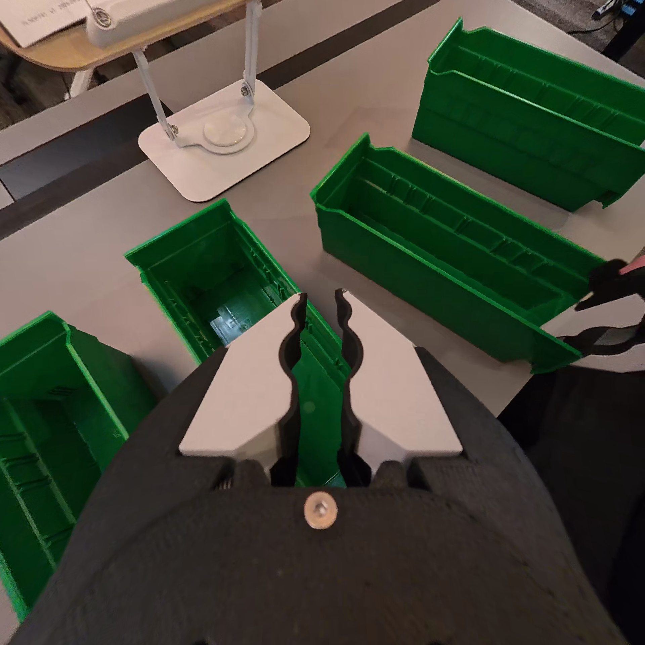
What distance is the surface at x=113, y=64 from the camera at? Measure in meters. 1.42 meters.
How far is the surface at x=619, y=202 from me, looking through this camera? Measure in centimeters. 40 centimeters.
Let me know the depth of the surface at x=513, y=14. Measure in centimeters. 54 centimeters.
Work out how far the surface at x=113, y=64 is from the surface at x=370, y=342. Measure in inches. 86 inches.
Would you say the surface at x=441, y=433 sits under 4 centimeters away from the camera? Nope.
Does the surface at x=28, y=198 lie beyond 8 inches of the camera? Yep.
